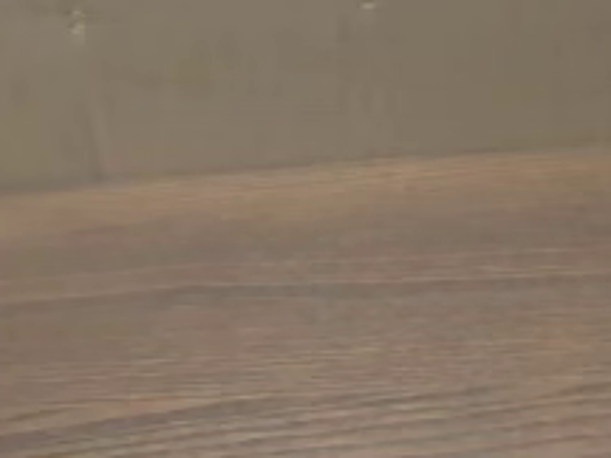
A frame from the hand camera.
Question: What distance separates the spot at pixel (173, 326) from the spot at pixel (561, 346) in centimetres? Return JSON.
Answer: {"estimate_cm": 19.0}

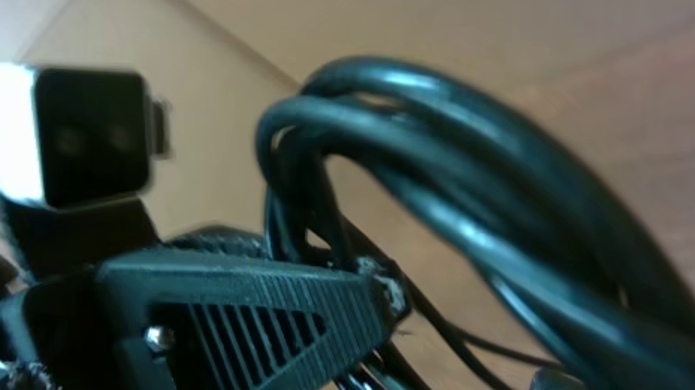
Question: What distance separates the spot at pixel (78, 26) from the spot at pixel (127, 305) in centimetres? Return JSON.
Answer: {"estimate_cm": 105.7}

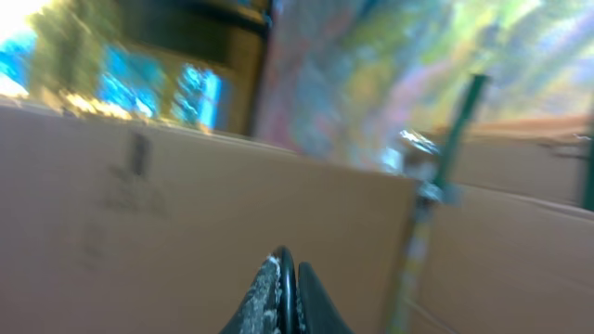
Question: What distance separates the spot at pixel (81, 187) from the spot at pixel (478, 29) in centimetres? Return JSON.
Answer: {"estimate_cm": 115.2}

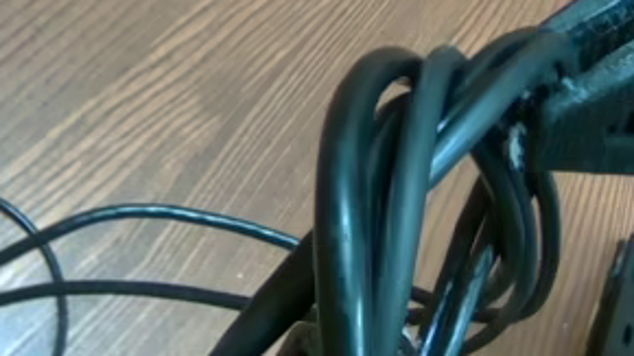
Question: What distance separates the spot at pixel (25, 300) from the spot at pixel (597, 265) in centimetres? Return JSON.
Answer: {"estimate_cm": 39.6}

